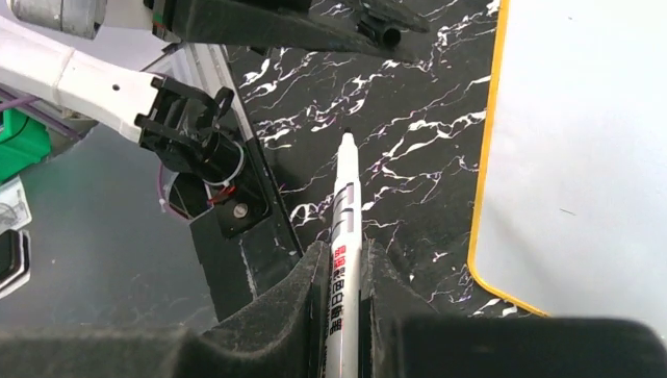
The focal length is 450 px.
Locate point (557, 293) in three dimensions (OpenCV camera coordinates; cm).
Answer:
(17.8, 8.3, 34.2)

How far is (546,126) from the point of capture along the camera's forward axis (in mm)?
290

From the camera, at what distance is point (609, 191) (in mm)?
280

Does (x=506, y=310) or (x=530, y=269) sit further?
(x=506, y=310)

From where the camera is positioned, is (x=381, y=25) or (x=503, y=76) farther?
(x=503, y=76)

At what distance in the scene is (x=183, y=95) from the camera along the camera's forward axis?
0.499 metres

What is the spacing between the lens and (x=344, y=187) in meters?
0.163

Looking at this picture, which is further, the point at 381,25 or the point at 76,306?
the point at 76,306

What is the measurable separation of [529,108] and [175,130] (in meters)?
0.353

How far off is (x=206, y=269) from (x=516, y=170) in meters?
0.392

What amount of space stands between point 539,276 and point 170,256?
450 millimetres

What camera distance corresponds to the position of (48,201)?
759mm

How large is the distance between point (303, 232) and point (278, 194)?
0.232ft

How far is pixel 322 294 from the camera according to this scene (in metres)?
0.110

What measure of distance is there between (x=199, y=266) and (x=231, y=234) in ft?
0.182

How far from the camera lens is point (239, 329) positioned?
8.1cm

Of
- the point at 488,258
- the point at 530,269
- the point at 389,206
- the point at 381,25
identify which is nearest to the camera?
the point at 381,25

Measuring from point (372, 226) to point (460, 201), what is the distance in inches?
3.88

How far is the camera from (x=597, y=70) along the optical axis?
0.254 m

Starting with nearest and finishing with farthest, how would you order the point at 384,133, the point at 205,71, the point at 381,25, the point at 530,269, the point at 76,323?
the point at 381,25 < the point at 530,269 < the point at 384,133 < the point at 76,323 < the point at 205,71

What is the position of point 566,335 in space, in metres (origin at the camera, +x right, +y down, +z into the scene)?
(0.018, 0.011, 0.032)

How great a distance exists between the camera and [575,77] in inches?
10.41

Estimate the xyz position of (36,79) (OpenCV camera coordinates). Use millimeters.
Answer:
(-279, -103, 449)
